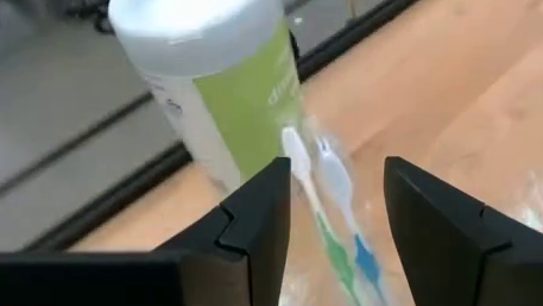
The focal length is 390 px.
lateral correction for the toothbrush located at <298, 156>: Left.
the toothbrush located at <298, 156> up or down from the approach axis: Down.
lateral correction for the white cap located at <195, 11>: Left.
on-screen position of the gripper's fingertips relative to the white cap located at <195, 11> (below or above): Below.
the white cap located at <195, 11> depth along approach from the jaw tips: 4.9in.
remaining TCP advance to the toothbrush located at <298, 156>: 4.0in.
